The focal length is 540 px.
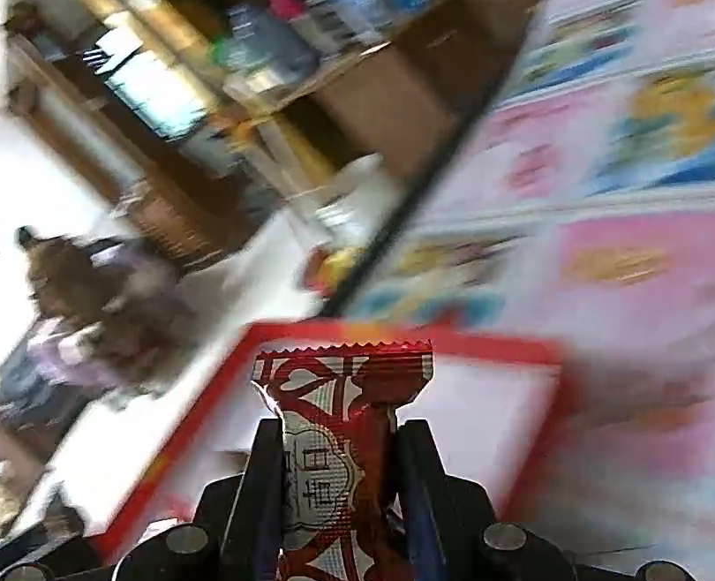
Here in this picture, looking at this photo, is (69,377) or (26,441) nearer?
(69,377)

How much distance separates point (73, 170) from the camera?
453.2cm

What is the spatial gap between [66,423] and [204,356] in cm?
186.3

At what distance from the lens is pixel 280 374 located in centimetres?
11.9

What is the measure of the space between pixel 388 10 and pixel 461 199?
1220mm

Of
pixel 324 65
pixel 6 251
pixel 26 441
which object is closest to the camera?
pixel 324 65

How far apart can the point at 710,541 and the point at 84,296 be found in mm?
3201

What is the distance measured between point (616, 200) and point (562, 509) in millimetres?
169

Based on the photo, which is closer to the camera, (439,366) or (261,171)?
(439,366)

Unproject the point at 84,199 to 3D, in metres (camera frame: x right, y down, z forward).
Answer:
(-2.631, -0.891, 4.729)

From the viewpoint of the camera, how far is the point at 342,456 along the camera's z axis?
0.363 ft

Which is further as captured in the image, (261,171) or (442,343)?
(261,171)

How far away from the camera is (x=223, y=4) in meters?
1.943

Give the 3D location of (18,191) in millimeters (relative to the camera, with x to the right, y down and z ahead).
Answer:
(-3182, -949, 4350)

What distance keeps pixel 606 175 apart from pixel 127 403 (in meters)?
3.597

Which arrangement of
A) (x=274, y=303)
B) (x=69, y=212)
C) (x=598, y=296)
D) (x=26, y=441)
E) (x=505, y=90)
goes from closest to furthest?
(x=598, y=296) < (x=505, y=90) < (x=274, y=303) < (x=26, y=441) < (x=69, y=212)

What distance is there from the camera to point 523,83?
1.503ft

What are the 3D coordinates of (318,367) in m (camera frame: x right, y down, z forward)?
(-0.009, 0.017, 0.120)

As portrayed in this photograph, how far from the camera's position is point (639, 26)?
37.1cm

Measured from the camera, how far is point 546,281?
0.872ft

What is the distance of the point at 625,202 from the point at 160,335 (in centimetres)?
342.7

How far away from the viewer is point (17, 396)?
3.763 m

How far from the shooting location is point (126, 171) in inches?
182.24
